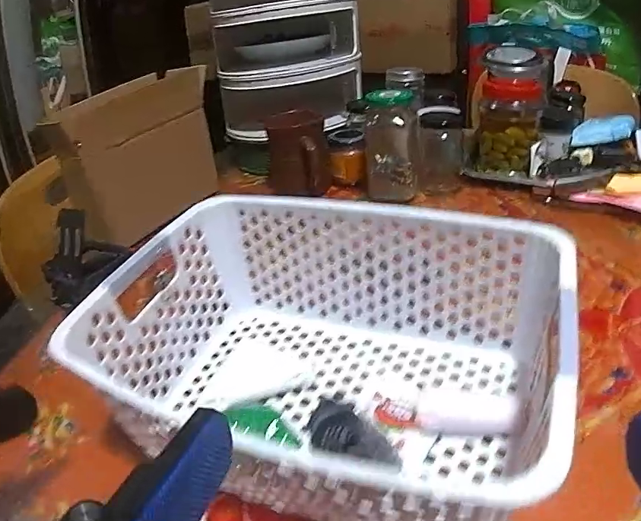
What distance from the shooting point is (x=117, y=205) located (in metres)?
0.579

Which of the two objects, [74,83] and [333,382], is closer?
[333,382]

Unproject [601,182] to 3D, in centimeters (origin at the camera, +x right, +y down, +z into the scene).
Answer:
(36.2, -10.8, 52.7)

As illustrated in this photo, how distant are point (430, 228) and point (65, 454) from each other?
0.363 metres

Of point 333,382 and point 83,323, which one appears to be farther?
point 333,382

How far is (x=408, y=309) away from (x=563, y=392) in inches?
7.72

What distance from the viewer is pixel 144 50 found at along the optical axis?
1.127 meters

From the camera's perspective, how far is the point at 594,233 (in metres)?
0.490

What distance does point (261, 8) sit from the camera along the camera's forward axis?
1.964 ft

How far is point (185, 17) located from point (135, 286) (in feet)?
3.577

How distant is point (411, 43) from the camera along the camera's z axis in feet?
3.162

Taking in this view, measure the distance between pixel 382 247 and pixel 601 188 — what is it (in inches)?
14.43

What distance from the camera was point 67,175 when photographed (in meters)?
0.572

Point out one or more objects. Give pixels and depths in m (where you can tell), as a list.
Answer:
- brown jug [298, 153]: 0.618 m
- white roll [473, 411]: 0.283 m
- green packet [256, 427]
- dark striped sock [347, 430]: 0.250 m
- printed packet [397, 408]: 0.318 m

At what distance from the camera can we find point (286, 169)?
63.7cm

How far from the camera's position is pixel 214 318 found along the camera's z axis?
419mm

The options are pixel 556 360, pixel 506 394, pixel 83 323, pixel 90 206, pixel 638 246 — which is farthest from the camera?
pixel 90 206

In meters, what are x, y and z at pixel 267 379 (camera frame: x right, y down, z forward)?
(-0.042, 0.089, 0.346)
